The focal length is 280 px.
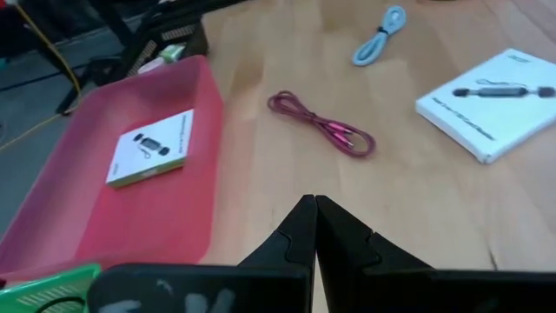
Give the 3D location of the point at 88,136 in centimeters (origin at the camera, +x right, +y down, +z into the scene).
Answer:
(-25.7, -3.1, 37.2)

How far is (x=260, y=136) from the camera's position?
1.113 ft

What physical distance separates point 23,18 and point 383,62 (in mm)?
2480

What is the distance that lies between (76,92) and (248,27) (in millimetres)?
2571

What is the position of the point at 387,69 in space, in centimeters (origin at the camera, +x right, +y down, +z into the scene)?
(13.2, -11.0, 34.4)

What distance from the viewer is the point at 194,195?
24.9 cm

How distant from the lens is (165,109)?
418 mm

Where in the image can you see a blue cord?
(393,21)

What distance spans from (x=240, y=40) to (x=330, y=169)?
336 millimetres

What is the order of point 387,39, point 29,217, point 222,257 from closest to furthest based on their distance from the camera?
point 222,257
point 29,217
point 387,39

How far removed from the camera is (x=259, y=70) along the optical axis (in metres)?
0.42

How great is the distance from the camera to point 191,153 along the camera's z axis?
257mm

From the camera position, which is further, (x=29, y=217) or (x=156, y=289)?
(x=29, y=217)

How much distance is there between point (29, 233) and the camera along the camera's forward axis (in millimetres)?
275

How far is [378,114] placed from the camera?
307 millimetres

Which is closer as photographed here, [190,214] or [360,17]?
[190,214]

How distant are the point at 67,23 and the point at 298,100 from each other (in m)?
3.80

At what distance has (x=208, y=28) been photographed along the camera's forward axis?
0.57m
